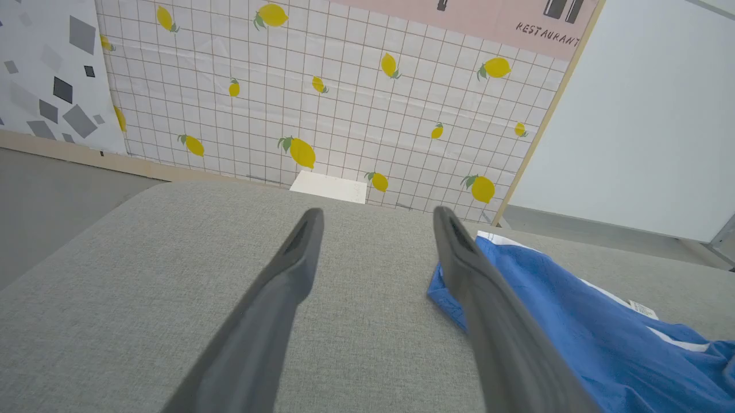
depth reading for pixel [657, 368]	199 millimeters.
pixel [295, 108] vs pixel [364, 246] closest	Pixel [364, 246].
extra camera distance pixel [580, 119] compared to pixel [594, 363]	755 millimeters.
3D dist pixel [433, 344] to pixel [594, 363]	136 millimeters.
